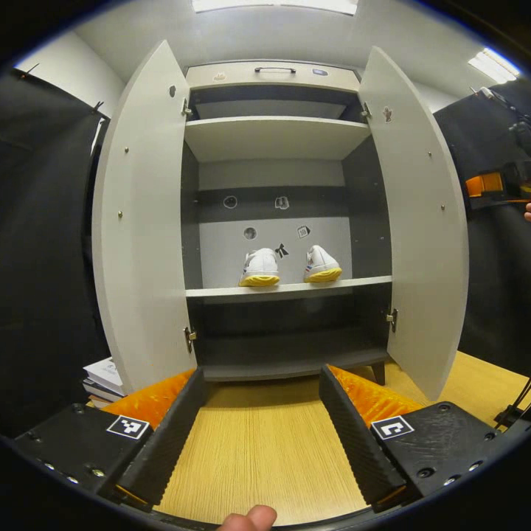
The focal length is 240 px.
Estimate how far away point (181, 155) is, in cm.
44.8
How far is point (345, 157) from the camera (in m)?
0.655
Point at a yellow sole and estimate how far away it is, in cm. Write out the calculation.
Position in the image: (328, 275)
Endpoints: (304, 281), (341, 272)
Span in pixels = √((341 - 304)² + (281 - 272)²) = 38 px
Real span ≈ 7.4 cm
Depth = focal length × real span / span in pixels = 240 × 7.4 / 38 = 46.7 cm
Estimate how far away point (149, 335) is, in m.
0.279
